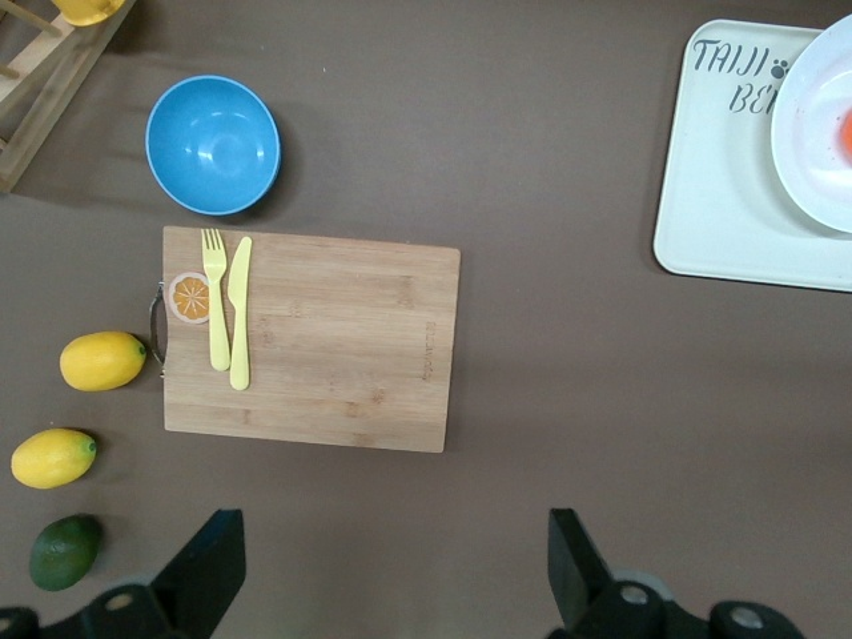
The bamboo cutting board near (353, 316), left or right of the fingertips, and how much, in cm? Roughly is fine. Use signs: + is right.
-8
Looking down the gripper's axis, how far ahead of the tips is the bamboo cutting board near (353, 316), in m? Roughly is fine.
0.42
